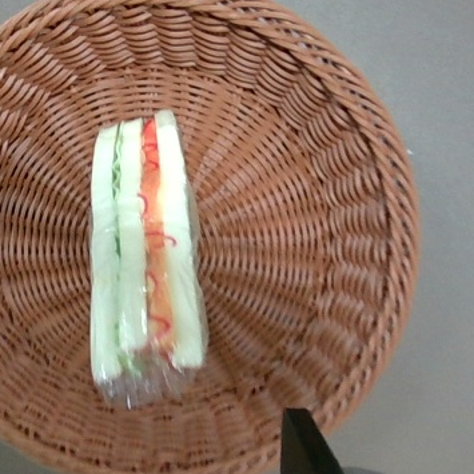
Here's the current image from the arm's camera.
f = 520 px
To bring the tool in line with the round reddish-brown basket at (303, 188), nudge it right.
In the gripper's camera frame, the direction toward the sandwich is up.
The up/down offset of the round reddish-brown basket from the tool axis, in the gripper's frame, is 2.5 inches up.
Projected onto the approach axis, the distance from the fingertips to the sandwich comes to 3.6 inches.
